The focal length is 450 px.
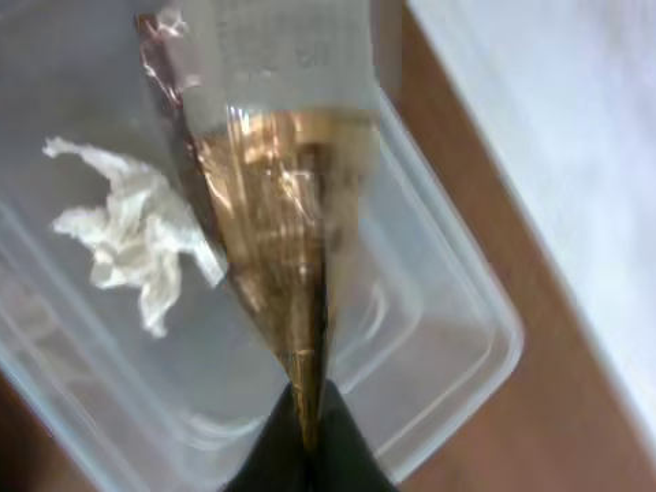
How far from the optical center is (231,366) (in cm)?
27.9

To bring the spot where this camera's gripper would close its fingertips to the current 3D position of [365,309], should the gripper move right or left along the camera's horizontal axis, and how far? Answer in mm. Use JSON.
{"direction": "right", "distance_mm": 29}

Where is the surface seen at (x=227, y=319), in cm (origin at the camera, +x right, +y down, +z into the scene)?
(-6.4, 4.6, 27.9)

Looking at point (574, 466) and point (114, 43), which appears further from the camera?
point (574, 466)

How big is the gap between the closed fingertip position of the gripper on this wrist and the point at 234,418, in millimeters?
205

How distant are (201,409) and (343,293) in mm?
117

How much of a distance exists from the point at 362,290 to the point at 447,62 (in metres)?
0.177

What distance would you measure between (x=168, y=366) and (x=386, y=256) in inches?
6.24

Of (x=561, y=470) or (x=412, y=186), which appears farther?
(x=561, y=470)

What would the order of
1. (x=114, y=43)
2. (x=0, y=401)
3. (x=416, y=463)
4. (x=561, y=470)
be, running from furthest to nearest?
(x=561, y=470), (x=416, y=463), (x=114, y=43), (x=0, y=401)

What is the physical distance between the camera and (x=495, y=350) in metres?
0.335

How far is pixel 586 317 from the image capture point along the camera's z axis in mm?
353

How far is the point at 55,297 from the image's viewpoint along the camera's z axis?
25.5cm

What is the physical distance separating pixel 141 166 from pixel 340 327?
0.164m

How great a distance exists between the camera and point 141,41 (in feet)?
0.897

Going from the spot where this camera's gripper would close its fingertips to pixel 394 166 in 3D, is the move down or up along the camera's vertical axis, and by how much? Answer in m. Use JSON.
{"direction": "up", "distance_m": 0.091}

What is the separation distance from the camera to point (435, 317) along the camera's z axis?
322 millimetres

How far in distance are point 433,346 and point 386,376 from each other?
42 mm

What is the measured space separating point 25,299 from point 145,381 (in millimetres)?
84

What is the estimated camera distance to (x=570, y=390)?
35.2 centimetres

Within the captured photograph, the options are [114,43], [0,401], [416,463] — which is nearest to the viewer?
[0,401]

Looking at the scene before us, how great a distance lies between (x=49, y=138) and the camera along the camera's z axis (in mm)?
257

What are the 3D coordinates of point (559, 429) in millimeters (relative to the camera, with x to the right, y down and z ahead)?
(180, 143, 348)

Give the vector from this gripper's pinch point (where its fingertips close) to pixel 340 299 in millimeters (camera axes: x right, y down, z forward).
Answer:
(12, 3, 207)

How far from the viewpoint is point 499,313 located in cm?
33.7

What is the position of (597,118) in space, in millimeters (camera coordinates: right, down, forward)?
(171, -81, 283)
